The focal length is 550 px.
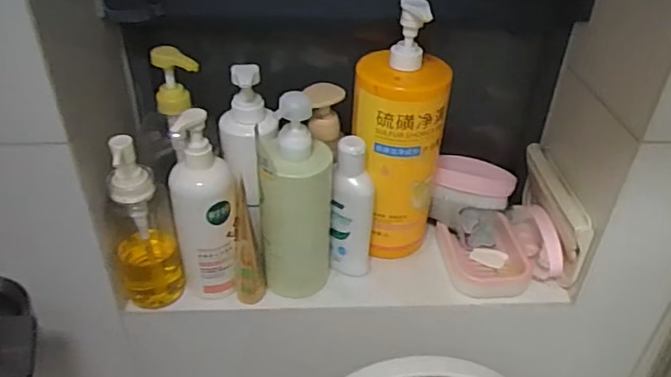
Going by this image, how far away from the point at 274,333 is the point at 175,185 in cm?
68.8

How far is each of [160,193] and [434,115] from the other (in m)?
0.31

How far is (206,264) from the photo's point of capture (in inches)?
24.19

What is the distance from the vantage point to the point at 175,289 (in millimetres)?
652

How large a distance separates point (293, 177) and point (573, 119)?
1.130ft

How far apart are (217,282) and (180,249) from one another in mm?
58

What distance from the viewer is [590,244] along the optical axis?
608 millimetres

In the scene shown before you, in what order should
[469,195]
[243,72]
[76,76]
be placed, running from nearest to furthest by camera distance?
[76,76] → [243,72] → [469,195]

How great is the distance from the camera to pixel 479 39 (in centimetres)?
81.9

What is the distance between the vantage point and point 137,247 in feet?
2.05

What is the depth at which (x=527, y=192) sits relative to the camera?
0.78 m

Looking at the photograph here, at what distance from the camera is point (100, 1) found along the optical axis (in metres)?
0.56

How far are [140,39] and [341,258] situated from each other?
36.6cm

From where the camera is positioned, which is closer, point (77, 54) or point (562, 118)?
point (77, 54)

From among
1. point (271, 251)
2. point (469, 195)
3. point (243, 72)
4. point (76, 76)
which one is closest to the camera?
point (76, 76)

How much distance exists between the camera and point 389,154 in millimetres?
613

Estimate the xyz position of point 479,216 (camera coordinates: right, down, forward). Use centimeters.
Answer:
(18.5, 3.6, 70.2)

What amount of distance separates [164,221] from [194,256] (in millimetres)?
50

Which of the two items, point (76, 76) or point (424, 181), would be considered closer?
point (76, 76)

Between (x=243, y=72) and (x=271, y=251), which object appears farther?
(x=271, y=251)

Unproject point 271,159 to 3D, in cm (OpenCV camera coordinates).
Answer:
(-6.4, -2.9, 55.4)

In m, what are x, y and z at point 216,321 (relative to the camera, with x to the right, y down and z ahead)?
(-0.228, 0.255, 1.049)

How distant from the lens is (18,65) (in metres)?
0.40
